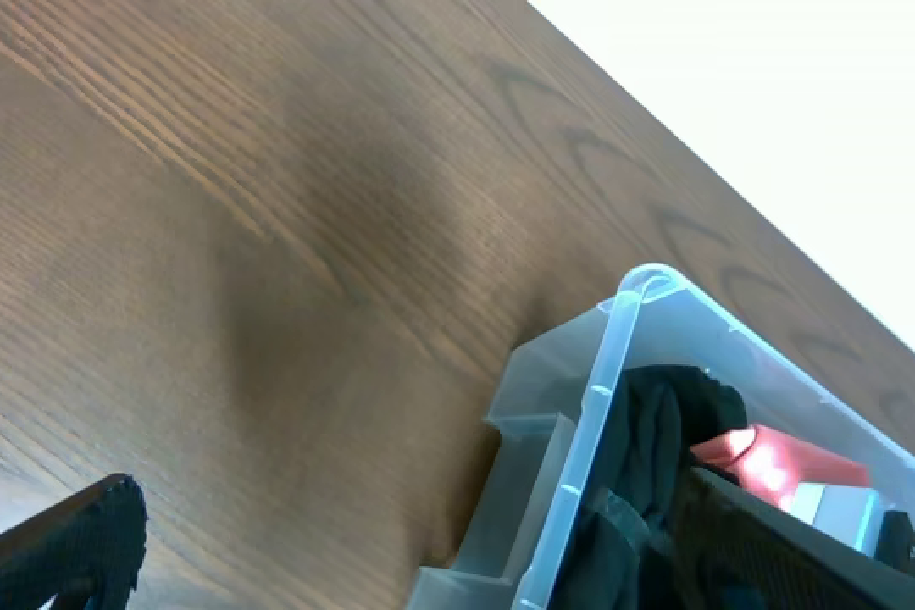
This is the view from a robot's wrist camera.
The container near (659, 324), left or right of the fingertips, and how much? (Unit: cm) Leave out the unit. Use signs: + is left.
-16.1
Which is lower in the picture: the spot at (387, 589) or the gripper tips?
the spot at (387, 589)
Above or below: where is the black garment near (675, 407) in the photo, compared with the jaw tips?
above
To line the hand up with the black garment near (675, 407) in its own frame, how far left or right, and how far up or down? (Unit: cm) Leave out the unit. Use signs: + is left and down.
-16.2, 12.0
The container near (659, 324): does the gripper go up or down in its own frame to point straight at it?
down
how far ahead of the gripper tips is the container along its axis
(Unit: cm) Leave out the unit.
22.4
